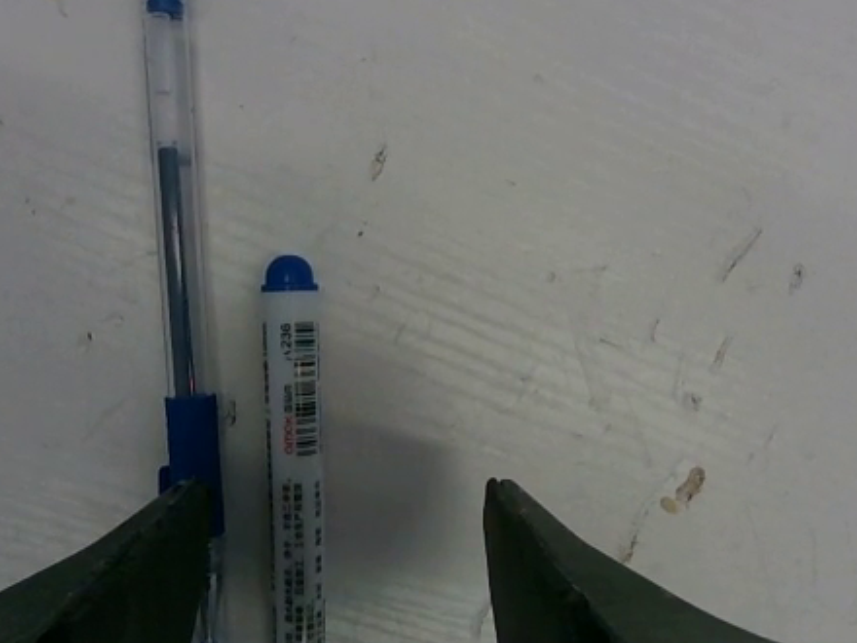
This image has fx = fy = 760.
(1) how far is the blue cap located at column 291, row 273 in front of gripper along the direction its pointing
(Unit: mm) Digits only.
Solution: 34
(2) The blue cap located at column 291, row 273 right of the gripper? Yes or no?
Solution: No.
